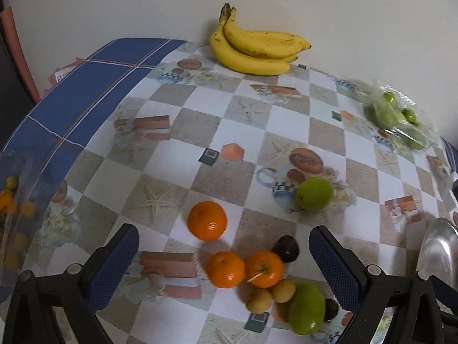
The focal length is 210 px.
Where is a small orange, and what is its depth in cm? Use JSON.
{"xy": [206, 220], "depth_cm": 18.4}
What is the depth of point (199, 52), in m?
0.41
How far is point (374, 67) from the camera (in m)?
0.34
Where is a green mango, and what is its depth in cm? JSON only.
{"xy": [308, 304], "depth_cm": 14.4}
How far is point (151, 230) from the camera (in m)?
0.21
